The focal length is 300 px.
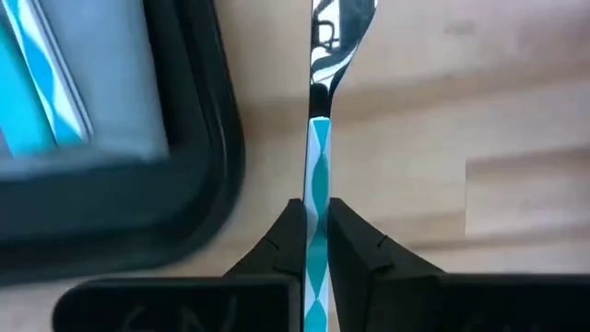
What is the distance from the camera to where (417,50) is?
13.4 centimetres

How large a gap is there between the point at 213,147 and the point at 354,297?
0.348 ft

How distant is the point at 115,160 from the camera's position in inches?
6.06

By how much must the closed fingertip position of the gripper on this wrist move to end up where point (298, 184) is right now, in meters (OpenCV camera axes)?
(-0.008, -0.009, 0.050)

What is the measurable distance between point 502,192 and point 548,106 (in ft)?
0.15

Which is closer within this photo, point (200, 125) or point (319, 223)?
point (319, 223)

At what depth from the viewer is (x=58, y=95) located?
13.4 cm

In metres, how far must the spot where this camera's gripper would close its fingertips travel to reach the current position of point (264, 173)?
0.06

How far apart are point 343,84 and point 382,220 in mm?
75

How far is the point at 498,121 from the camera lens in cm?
14.0

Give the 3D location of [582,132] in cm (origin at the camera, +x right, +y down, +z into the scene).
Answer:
(13.5, -1.6, 13.8)

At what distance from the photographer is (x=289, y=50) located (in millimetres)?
138

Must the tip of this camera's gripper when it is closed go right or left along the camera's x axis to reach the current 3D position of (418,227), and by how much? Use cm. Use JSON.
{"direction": "right", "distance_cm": 5.8}

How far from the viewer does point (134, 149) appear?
0.467ft

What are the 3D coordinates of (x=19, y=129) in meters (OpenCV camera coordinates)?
(-0.129, -0.018, 0.140)

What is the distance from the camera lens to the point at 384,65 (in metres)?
0.14

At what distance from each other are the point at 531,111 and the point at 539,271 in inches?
3.65

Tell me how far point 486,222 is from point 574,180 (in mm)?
44

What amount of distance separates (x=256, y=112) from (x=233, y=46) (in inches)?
1.27

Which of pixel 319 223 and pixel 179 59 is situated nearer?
pixel 319 223

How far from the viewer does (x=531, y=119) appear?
0.14m

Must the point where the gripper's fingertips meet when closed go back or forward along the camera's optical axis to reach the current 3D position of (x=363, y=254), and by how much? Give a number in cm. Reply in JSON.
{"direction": "back", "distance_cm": 4.3}

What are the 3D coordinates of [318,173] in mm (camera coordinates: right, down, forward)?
(8, 2, 99)

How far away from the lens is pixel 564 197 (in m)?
0.15

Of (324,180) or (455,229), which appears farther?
(455,229)
